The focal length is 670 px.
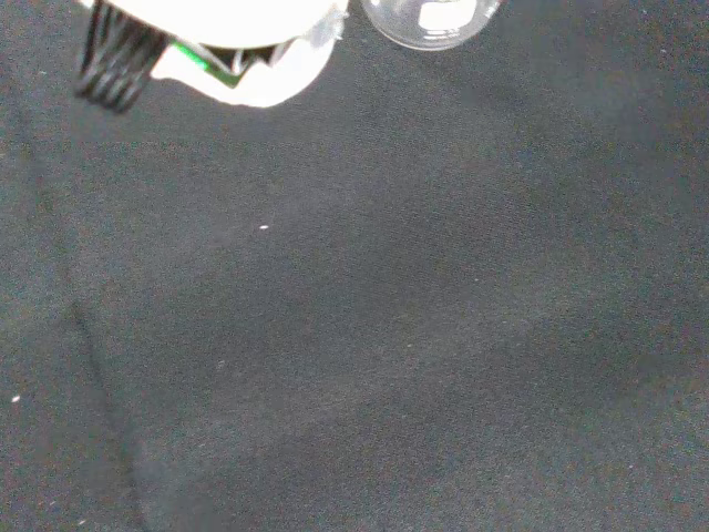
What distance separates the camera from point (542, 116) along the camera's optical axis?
0.753ft

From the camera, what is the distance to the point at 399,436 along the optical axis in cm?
20.3

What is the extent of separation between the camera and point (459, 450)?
203 mm

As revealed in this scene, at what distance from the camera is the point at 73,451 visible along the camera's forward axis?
0.198 metres

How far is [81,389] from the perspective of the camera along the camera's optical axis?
0.202 meters

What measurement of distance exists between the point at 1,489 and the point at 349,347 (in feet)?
0.351

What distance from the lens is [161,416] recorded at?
0.660ft

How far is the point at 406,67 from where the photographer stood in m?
0.232

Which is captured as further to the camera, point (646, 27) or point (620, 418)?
point (646, 27)

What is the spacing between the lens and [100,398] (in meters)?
0.202

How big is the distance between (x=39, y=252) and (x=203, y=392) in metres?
0.068

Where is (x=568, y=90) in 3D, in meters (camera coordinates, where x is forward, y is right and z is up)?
(0.232, 0.072, 0.060)

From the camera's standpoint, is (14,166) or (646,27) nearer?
(14,166)

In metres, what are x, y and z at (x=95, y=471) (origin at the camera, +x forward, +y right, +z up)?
(0.197, -0.075, -0.059)

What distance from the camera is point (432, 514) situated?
0.649 ft

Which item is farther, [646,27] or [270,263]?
[646,27]

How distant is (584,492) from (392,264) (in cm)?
8.9

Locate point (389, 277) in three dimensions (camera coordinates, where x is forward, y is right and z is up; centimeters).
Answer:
(21.4, 1.0, -0.3)

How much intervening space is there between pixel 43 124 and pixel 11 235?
1.49 inches

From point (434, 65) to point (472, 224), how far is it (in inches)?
2.26

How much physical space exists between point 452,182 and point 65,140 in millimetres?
126
